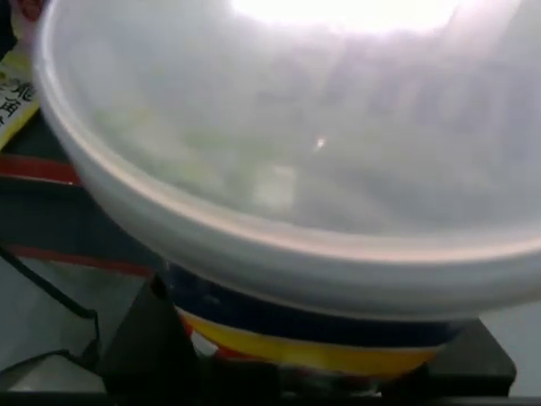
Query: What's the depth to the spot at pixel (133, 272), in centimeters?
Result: 92.4 cm
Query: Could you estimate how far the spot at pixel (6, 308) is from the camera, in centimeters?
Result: 92.2 cm
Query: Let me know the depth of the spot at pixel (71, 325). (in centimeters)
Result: 91.1 cm
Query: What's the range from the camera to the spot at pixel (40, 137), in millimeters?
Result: 594 mm
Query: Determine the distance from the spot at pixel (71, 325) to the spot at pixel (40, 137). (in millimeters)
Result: 538 mm
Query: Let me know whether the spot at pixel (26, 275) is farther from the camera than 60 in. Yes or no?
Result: no
